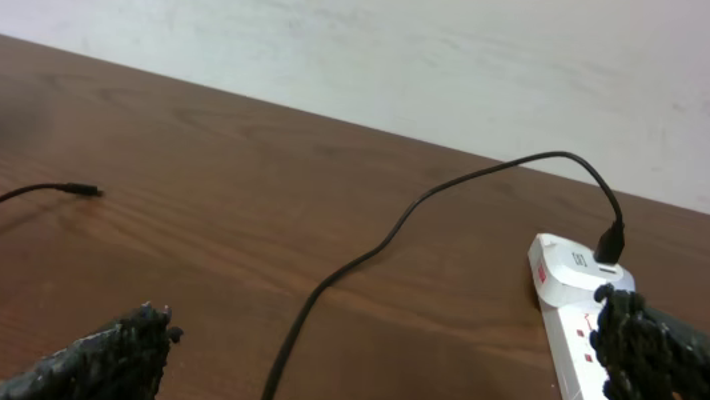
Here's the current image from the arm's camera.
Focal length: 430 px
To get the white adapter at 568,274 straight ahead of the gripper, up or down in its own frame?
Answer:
In the tool frame, pointing straight at the white adapter at 568,274 requires the gripper to move down.
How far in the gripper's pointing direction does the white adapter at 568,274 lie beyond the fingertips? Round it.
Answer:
The white adapter at 568,274 lies ahead of the gripper tips, along the gripper axis, by 20 cm.
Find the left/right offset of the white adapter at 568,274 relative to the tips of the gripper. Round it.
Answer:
The left-right offset of the white adapter at 568,274 with respect to the end effector is 15 cm right.
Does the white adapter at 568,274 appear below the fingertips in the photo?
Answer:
No.
